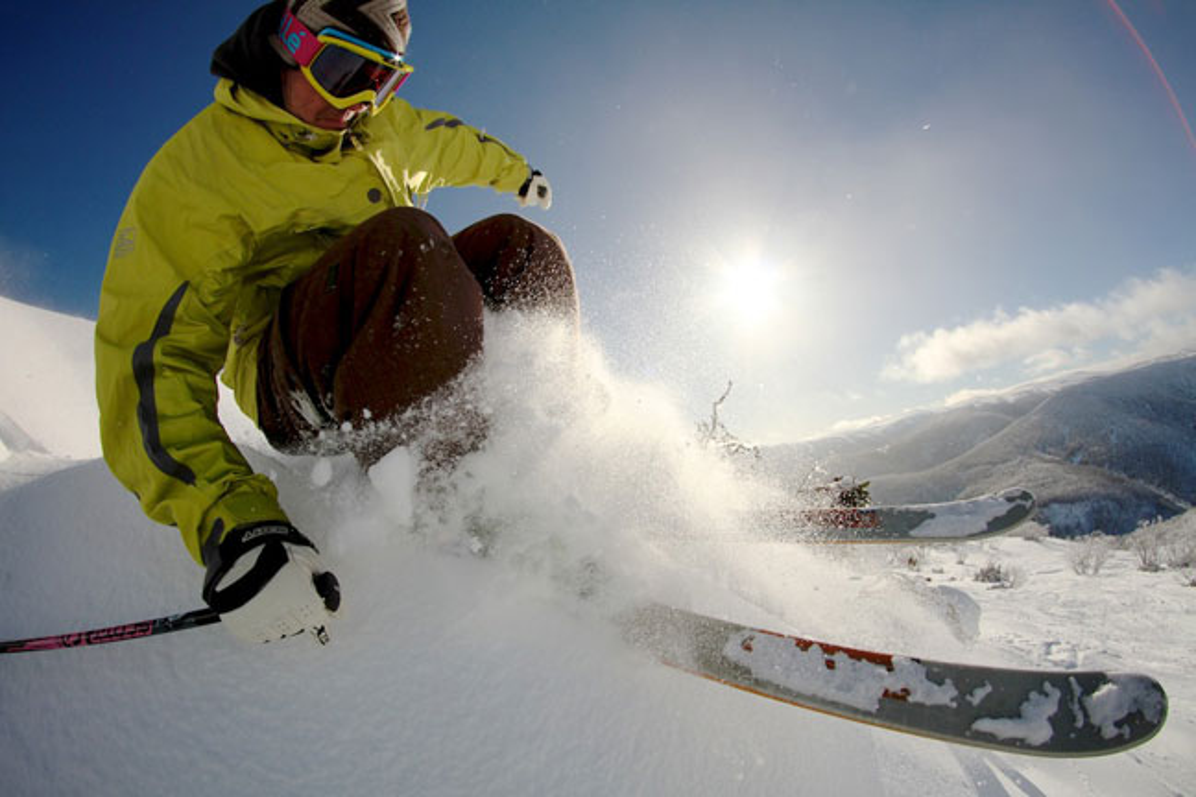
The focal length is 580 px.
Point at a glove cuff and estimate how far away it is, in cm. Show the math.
Pixel: (237, 550)
Edges: (203, 594), (292, 526)
Apparent size = sqrt((292 - 203)^2 + (594 - 526)^2) = 112 px
Physical size ≈ 13.0 cm
Depth = focal length * physical size / apparent size = 580 * 13.0 / 112 = 67.3 cm
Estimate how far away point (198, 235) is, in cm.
85.8
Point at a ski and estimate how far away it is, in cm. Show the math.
Pixel: (910, 687)
Edges: (626, 635), (1158, 731)
Apparent size = sqrt((1158 - 626)^2 + (731 - 635)^2) = 541 px
Physical size ≈ 71.9 cm
Depth = focal length * physical size / apparent size = 580 * 71.9 / 541 = 77.1 cm
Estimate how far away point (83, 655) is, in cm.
68.9
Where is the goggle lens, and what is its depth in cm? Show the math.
Pixel: (347, 72)
Edges: (309, 67), (388, 80)
Apparent size = sqrt((388 - 309)^2 + (80 - 67)^2) = 80 px
Physical size ≈ 13.4 cm
Depth = focal length * physical size / apparent size = 580 * 13.4 / 80 = 97.2 cm
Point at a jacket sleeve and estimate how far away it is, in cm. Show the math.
Pixel: (174, 360)
Edges: (159, 154), (196, 559)
Apparent size = sqrt((196 - 159)^2 + (559 - 154)^2) = 407 px
Physical size ≈ 55.4 cm
Depth = focal length * physical size / apparent size = 580 * 55.4 / 407 = 78.9 cm
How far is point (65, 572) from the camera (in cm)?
80.0
